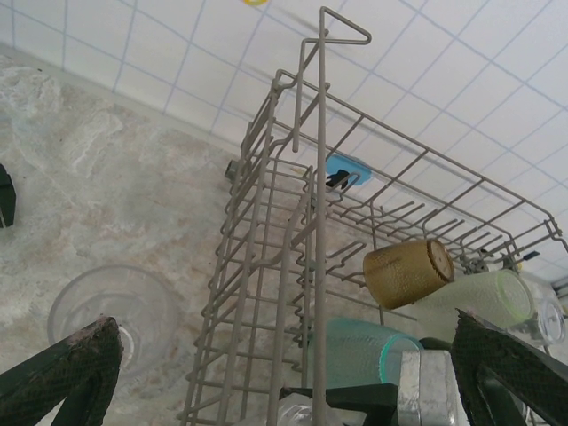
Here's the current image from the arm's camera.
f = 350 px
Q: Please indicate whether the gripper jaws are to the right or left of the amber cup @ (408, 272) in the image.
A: Left.
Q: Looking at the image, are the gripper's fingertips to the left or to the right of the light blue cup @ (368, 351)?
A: Left.
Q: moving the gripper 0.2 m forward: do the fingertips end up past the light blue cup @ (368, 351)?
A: Yes.
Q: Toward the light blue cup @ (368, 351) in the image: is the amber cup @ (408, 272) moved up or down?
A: Down.
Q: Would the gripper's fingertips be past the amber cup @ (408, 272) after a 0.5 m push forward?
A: Yes.
